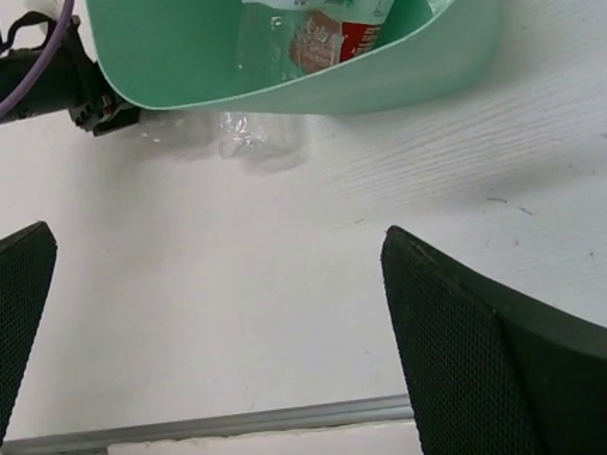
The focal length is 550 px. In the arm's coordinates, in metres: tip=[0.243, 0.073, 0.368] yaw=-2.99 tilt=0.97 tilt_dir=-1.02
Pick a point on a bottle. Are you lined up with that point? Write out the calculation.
Bottle: pixel (334, 34)
Where the gripper would land if it went straight down: (443, 186)
Offset right in the image ≈ -0.060 m
Offset up in the image ≈ 0.112 m
Image right, in the arm's axes = (cos(yaw), sin(yaw)) = (cos(-2.99), sin(-2.99)) = (-0.989, -0.151)
Image up, in the arm's axes = (-sin(yaw), cos(yaw)) = (0.151, -0.989)
Move = offset right × image right + offset up × image up = -0.060 × (-0.989, -0.151) + 0.112 × (0.151, -0.989) = (0.076, -0.102) m
New position = tip + move = (0.243, 0.073) + (0.076, -0.102) = (0.319, -0.029) m
Distance to move = √(0.076² + (-0.102)²) = 0.127 m
Lined up (within 0.02 m)? 0.127 ≥ 0.02, so no
